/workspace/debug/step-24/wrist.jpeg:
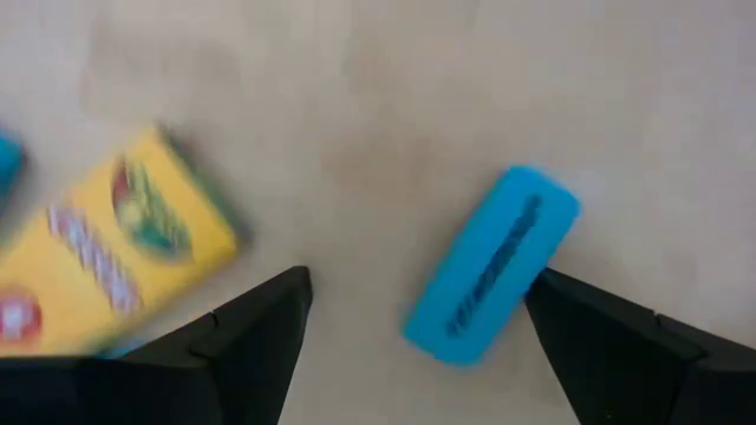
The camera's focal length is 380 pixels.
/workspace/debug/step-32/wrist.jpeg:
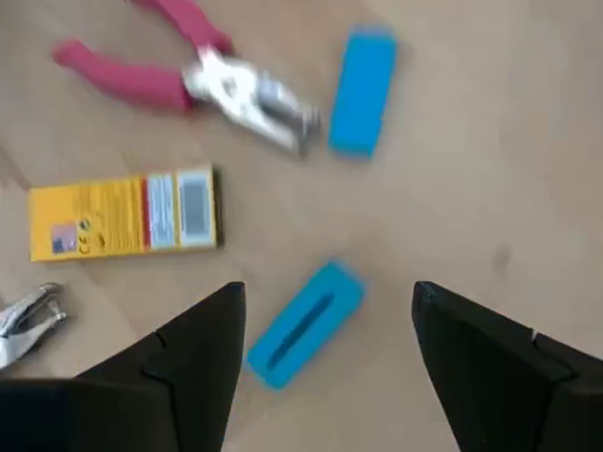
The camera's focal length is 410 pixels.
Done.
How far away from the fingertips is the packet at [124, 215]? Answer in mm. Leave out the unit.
124

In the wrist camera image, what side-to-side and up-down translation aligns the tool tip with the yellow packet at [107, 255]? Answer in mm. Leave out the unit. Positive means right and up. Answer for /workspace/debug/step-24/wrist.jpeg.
(-82, 11)

